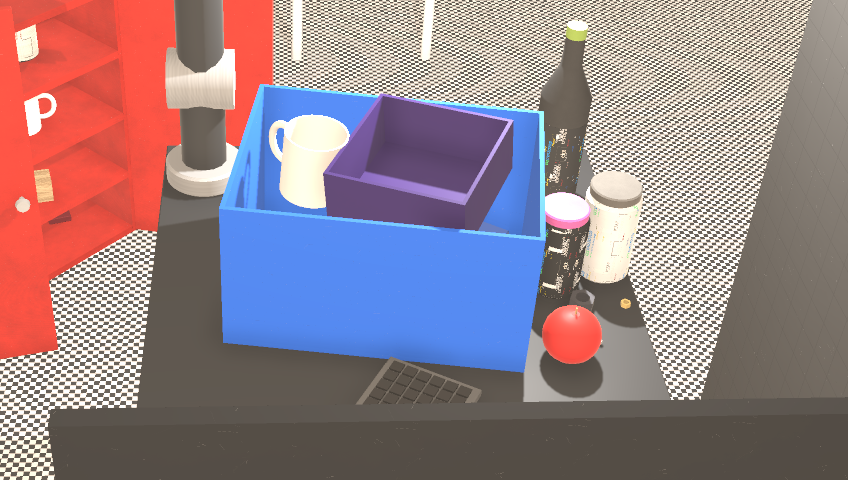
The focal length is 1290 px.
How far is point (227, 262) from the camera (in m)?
1.618
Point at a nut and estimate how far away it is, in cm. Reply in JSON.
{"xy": [582, 299], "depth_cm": 181.9}
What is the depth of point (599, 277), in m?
1.844
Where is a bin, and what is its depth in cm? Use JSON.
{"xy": [422, 164], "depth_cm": 175.7}
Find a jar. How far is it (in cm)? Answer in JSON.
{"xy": [563, 244], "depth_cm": 175.7}
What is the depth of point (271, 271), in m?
1.622
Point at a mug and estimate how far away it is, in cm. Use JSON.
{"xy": [305, 162], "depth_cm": 165.7}
